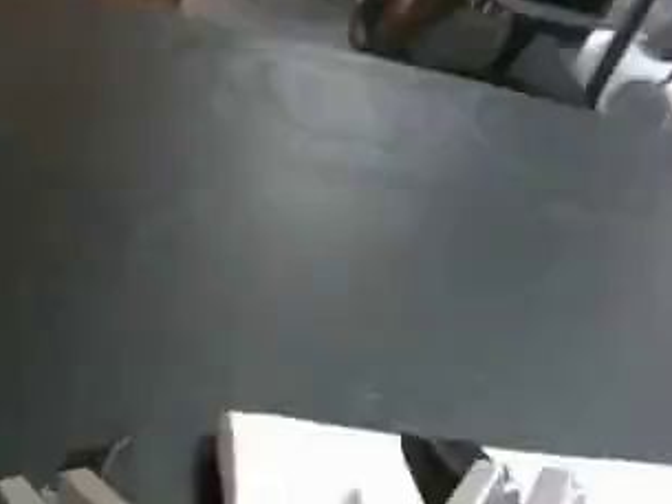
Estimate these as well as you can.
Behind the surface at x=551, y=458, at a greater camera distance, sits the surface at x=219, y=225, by 2.4 inches.
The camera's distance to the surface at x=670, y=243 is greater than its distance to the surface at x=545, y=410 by 6.0 inches.
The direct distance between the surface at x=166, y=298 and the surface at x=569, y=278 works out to 8.7 inches.
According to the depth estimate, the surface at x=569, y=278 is 16.1 inches from the camera.
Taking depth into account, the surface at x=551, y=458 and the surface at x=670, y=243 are 9.2 inches apart.
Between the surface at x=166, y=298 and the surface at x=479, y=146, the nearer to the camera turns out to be the surface at x=166, y=298.
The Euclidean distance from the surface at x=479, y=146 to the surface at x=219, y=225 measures 8.7 inches.
